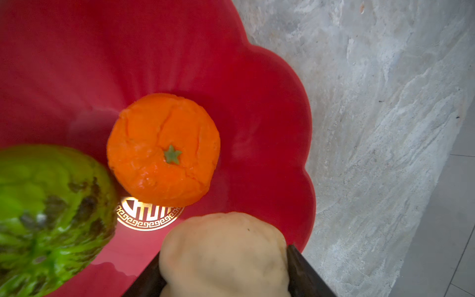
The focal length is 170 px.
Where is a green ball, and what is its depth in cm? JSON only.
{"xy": [60, 199], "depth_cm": 7.6}
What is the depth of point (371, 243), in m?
0.27
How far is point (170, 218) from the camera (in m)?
0.15
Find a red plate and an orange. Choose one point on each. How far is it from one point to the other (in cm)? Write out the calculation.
Red plate: pixel (88, 55), depth ≈ 9.6 cm
Orange: pixel (164, 142), depth ≈ 8.7 cm
Difference across the image ≈ 6.8 cm
Depth difference = 9.6 - 8.7 = 0.9 cm
Total distance = √(difference across the image² + depth difference²) = √(6.8² + 0.9²) = 6.9 cm
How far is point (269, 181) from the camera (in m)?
0.15
